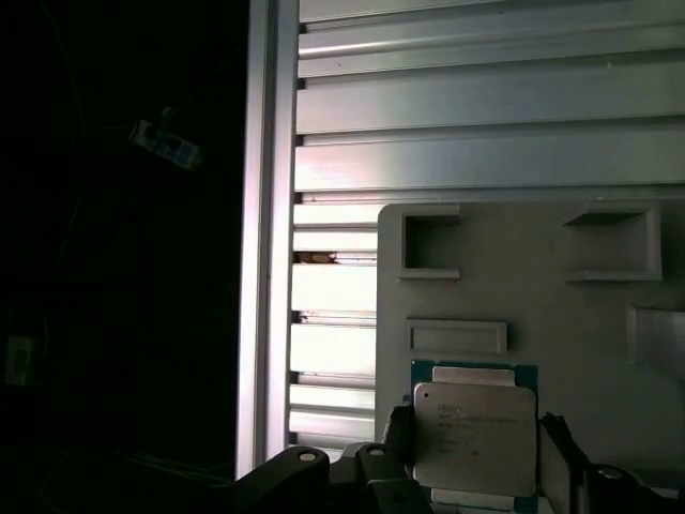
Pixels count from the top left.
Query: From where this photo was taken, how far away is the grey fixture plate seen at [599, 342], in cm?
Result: It's 23.0 centimetres away.
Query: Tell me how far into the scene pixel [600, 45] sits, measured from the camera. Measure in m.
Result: About 0.246 metres from the camera.
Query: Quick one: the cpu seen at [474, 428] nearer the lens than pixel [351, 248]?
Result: yes
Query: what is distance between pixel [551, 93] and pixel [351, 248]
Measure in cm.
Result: They're about 15.2 centimetres apart.
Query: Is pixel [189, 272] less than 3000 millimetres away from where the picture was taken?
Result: yes
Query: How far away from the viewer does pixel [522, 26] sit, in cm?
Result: I'd estimate 25.8 centimetres.
